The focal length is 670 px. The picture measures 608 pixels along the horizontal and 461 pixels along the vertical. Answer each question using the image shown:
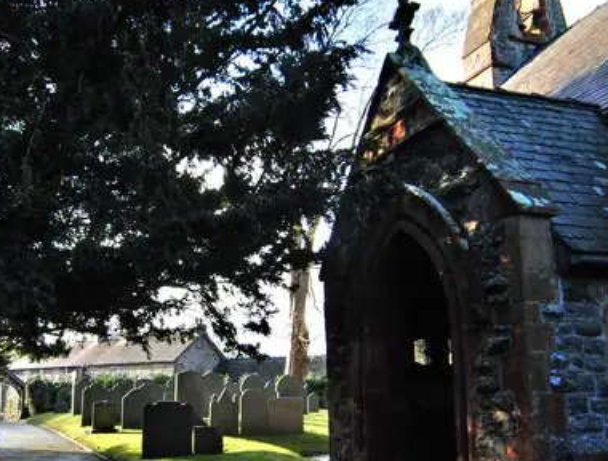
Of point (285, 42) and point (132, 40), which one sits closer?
point (132, 40)

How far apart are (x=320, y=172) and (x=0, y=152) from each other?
2337 millimetres

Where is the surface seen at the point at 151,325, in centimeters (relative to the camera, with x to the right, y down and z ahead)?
(-130, 81, 560)

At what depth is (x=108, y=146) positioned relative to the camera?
170 inches

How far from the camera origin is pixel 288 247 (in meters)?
5.50

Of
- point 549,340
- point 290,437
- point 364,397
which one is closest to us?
point 549,340

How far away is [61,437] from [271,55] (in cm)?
1732

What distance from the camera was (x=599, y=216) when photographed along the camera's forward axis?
6821 millimetres

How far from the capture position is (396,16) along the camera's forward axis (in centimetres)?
840

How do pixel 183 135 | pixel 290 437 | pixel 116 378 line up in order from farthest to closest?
1. pixel 116 378
2. pixel 290 437
3. pixel 183 135

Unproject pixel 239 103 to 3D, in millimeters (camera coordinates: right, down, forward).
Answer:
(-501, -975, 5139)

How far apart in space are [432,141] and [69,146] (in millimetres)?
4816

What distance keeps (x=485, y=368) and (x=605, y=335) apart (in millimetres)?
1078

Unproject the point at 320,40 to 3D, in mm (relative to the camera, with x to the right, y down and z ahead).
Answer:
(128, -1533, 5493)

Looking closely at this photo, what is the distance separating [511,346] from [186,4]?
13.6 ft

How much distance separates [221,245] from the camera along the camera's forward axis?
476 centimetres

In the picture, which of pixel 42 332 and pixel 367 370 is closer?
pixel 42 332

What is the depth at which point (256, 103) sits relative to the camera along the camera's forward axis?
201 inches

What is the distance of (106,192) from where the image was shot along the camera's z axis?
421 centimetres

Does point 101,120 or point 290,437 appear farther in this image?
point 290,437

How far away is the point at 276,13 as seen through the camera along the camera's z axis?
548cm

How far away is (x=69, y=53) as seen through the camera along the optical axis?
12.3 ft

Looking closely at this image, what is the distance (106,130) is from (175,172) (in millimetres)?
835
